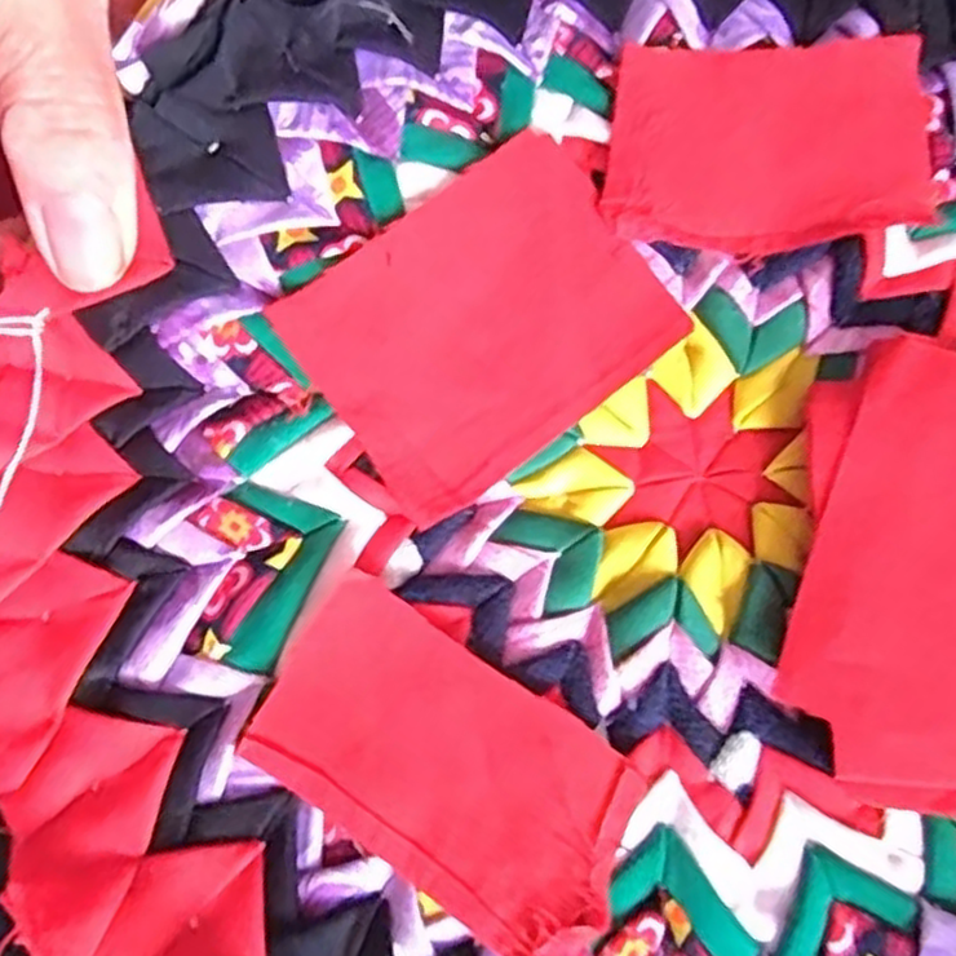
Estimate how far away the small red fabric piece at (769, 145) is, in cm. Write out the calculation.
Edge pixels: (607, 155), (929, 145)
Real size ~ 6.9 cm
Size in pixels = sqrt((929 - 607)**2 + (155 - 145)**2) = 322 px
Focal length ~ 880 px
Depth = focal length * real size / size in pixels = 880 * 6.9 / 322 = 18.9 cm
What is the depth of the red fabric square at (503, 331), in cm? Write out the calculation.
Edge pixels: (341, 421), (615, 232)
Real size ~ 6.8 cm
Size in pixels = sqrt((615 - 341)**2 + (421 - 232)**2) = 333 px
Depth = focal length * real size / size in pixels = 880 * 6.8 / 333 = 18.0 cm
